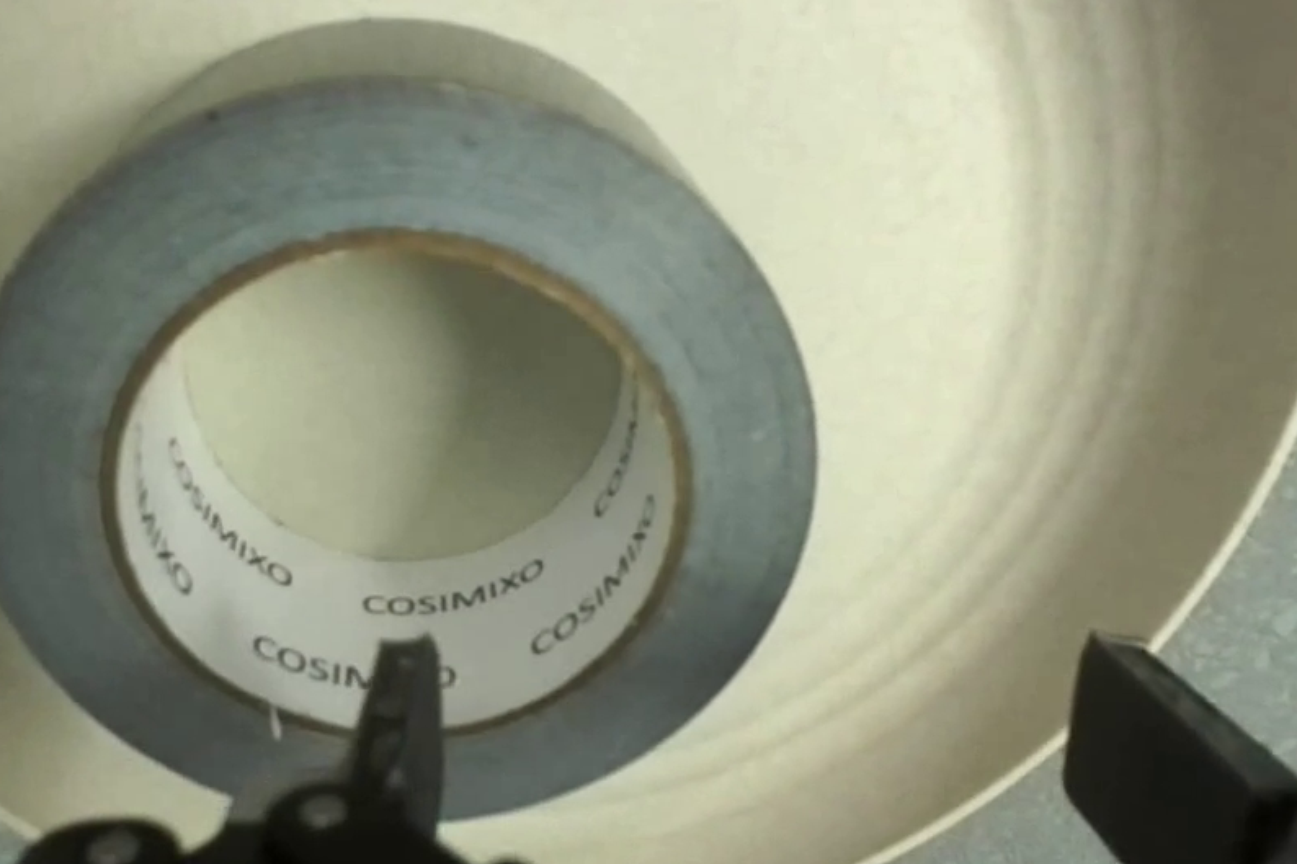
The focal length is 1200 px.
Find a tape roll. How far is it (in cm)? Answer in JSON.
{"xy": [598, 619], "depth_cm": 18.9}
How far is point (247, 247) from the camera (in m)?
0.145
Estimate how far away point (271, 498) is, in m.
0.224
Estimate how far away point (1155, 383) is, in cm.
21.4
